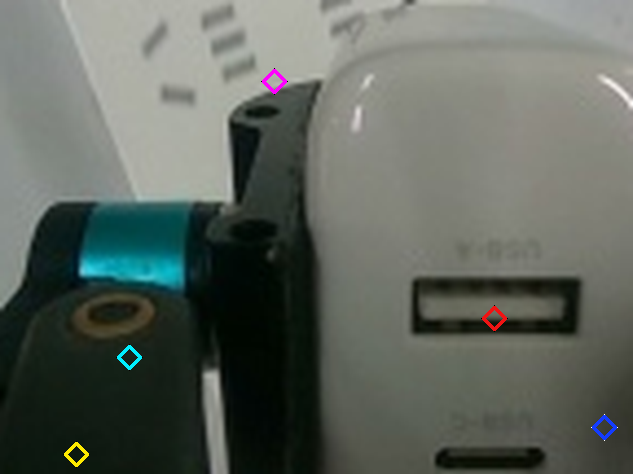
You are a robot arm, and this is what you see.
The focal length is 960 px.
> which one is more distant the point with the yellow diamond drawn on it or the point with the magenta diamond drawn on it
The point with the magenta diamond drawn on it
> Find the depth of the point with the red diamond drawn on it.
3.5 in
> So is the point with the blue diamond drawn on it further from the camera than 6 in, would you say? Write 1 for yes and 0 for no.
0
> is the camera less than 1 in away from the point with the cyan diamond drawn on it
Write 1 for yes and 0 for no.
0
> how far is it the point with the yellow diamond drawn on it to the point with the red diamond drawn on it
1.6 in
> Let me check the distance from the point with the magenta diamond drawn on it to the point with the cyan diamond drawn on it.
5.5 in
